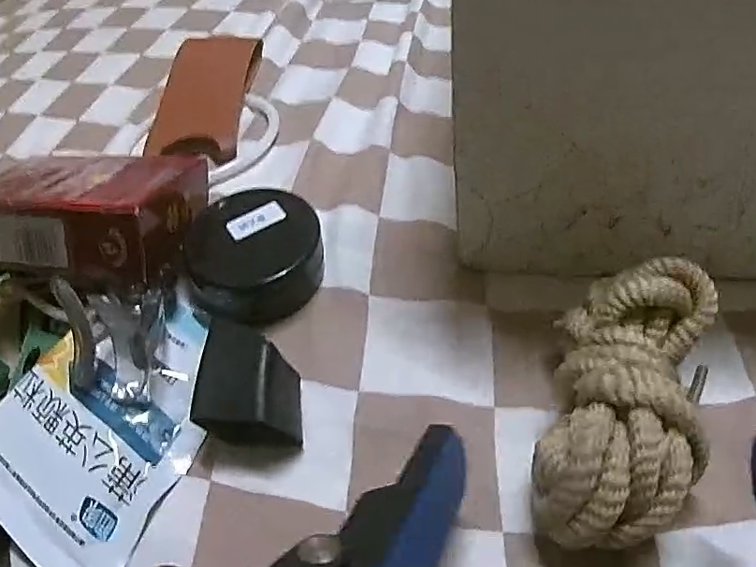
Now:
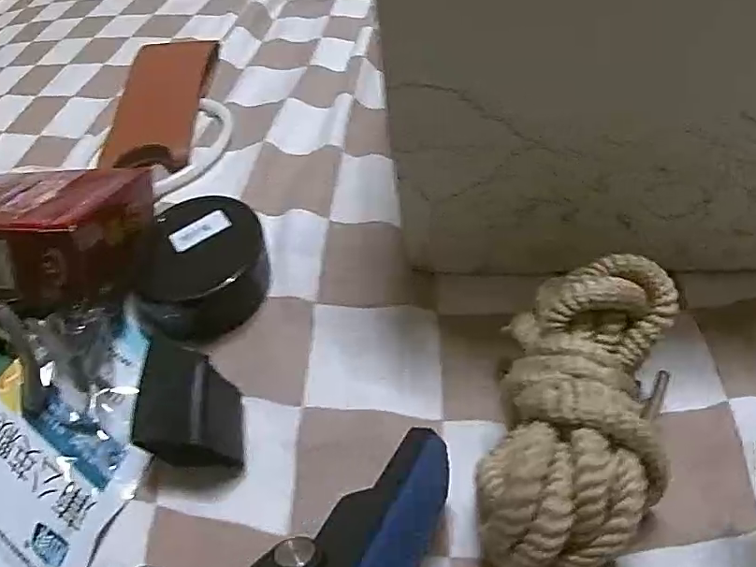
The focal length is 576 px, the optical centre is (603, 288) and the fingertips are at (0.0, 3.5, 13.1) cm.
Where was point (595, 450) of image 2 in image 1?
[651, 428]
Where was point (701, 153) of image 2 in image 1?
[734, 168]
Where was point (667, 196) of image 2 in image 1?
[703, 206]
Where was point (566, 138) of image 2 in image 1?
[617, 149]
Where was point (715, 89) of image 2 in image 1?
[751, 110]
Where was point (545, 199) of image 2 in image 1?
[593, 205]
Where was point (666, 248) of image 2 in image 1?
[699, 255]
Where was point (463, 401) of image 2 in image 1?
[514, 391]
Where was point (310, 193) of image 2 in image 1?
[359, 190]
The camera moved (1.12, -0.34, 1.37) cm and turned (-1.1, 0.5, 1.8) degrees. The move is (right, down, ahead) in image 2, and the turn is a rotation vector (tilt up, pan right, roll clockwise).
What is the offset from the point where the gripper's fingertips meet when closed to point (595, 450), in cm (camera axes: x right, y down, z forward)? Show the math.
Same point in image 1: (651, 428)
Lens distortion: small
Without the rotation = (651, 428) rotated by (1.1, -0.5, -1.8) degrees = (650, 415)
Disparity in x = 650 - 595 = 55 px
Pixels from centre = 650 - 603 = 47 px
Depth = (focal length * move right - pixels from centre * move ahead) / disparity = (576 * 1.12 - 47 * 1.37) / 55 = (645.12 - 64.39) / 55 = 580.73 / 55 = 10.6 cm
Right of the camera = (x - centre x) * depth / focal length = (595 - 603) * 10.6 / 576 = -0.1 cm
Down from the camera = (y - centre y) * depth / focal length = (450 - 288) * 10.6 / 576 = 3.0 cm
Offset = (right, down, depth) - fingertips = (-0.1, 3.0, 10.6) - (0.0, 3.5, 13.1) = (-0.1, -0.5, -2.5) cm
Would the fingertips close on that exact spot? maybe
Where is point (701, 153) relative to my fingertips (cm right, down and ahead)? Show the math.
Same point in image 1: (734, 168)
Lens distortion: too large to triangulate
Depth by eye ~ 15.6 cm
Right of the camera ~ 2.7 cm
Down from the camera ~ -3.8 cm
Offset = (right, down, depth) - fingertips = (2.7, -3.8, 15.6) - (0.0, 3.5, 13.1) = (2.7, -7.3, 2.5) cm
Would the fingertips close on that exact spot? no
